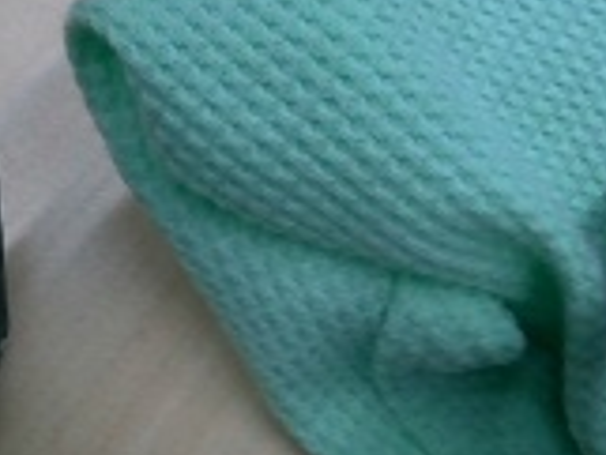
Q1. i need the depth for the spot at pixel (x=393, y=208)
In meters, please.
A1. 0.092 m

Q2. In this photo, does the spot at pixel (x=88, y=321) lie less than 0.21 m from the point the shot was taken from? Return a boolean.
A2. true

